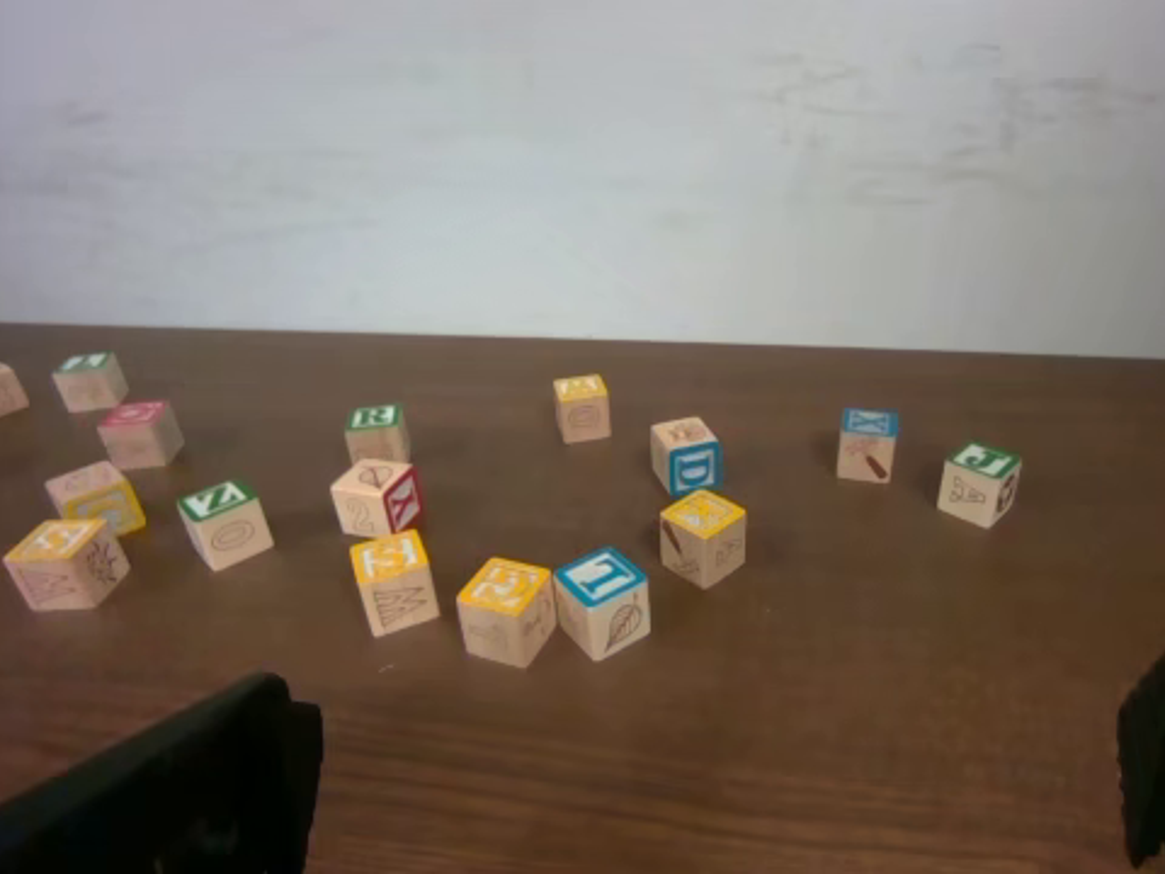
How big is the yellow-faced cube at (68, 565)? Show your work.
True size ≈ 4.8 cm
Edge pixels: (41, 524), (95, 605)
Apparent size = √((95 − 41)² + (605 − 524)²) = 97 px
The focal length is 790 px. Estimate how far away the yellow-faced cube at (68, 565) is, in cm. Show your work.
Distance from the camera = focal length × true size / apparent size = 790 × 4.8 / 97 = 39.1 cm
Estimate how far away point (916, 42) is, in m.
0.522
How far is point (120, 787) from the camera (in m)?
0.064
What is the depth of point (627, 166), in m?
0.581
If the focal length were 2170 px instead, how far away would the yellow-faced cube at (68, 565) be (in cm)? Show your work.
Distance from the camera = focal length × true size / apparent size = 2170 × 4.8 / 97 = 107.4 cm
